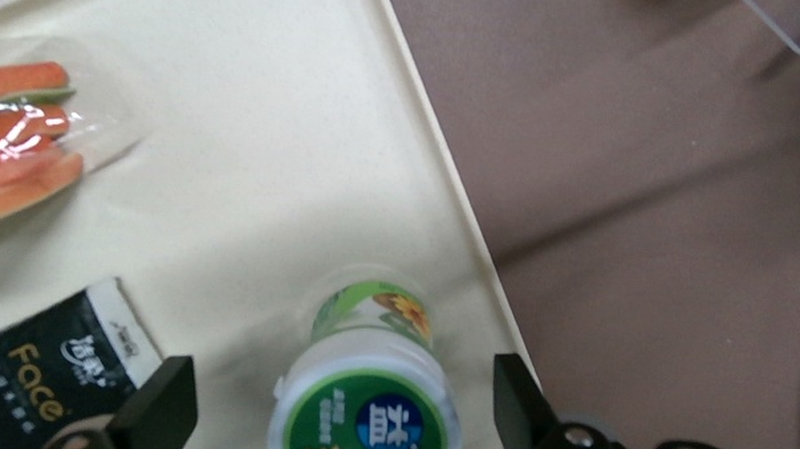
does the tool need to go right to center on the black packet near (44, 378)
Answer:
no
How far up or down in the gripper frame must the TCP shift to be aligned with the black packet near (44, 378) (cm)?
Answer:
down 3
